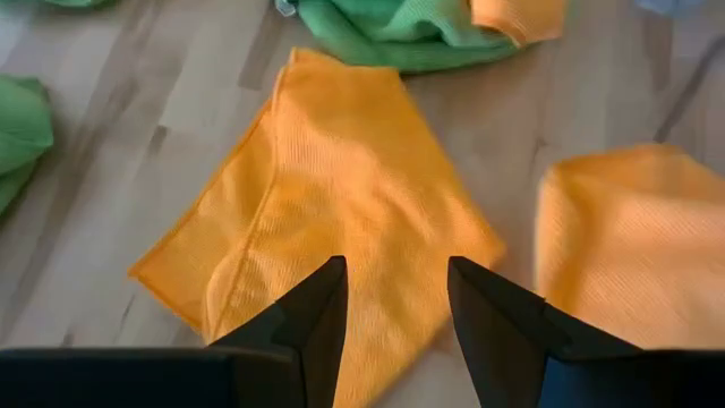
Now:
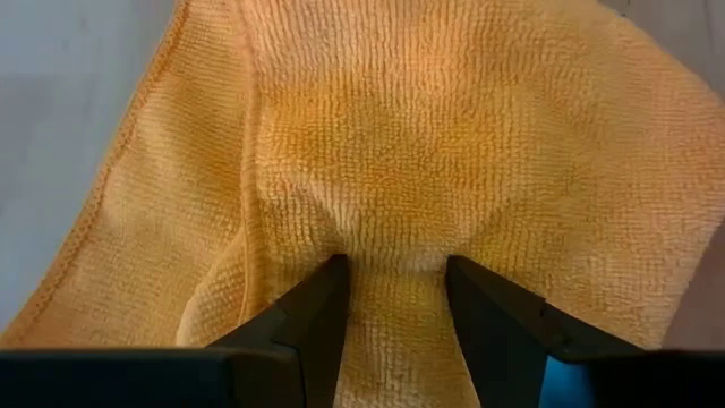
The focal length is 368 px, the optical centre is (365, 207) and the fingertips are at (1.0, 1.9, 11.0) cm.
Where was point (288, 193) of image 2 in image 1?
[274, 227]
